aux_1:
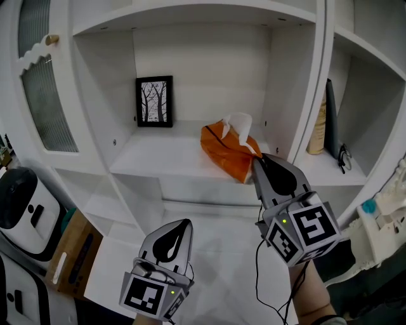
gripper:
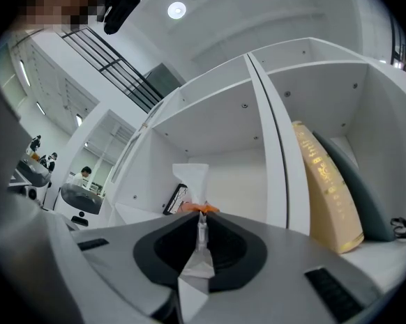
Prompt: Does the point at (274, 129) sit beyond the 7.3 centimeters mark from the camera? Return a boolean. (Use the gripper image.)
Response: true

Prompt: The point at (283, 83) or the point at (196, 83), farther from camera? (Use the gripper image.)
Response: point at (196, 83)

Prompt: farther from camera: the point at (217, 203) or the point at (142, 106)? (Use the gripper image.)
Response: point at (142, 106)

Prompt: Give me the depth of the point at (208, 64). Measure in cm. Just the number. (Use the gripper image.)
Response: 228

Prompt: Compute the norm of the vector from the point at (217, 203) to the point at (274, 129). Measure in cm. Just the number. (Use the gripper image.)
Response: 30

